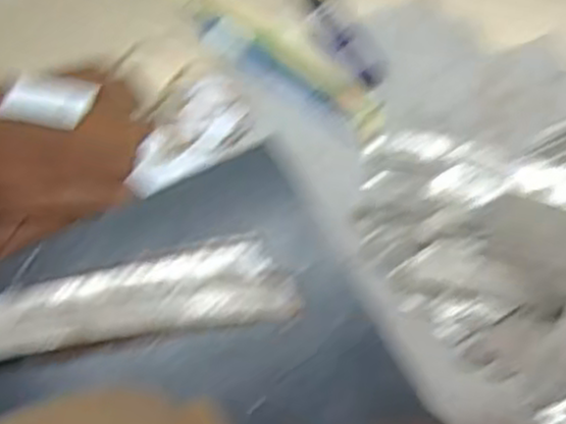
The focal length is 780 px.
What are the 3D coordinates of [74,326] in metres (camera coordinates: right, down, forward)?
(-0.114, 0.063, 0.426)

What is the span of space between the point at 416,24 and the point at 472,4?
43 mm

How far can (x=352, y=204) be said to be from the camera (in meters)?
0.483

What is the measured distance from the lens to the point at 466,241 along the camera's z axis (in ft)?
1.490

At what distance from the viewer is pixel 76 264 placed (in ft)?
1.457

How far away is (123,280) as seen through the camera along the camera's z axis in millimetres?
438

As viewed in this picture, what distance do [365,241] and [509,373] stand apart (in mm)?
112

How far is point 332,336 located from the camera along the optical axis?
0.439 metres

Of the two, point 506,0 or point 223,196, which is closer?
point 223,196

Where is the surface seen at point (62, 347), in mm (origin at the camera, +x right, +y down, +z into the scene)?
(-120, 74, 423)

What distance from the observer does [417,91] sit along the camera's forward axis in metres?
0.512

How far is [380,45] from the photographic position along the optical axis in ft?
1.721

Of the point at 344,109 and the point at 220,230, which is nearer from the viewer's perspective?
the point at 220,230

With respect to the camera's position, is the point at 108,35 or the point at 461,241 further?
the point at 108,35

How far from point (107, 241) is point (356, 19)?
225mm

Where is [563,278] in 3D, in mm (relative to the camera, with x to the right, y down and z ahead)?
(154, 37, 434)

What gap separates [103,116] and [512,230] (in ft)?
0.861

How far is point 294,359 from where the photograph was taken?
0.436 meters

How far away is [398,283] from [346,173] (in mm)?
78

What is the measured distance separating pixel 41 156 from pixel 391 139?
0.717 feet

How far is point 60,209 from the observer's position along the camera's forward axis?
1.574ft
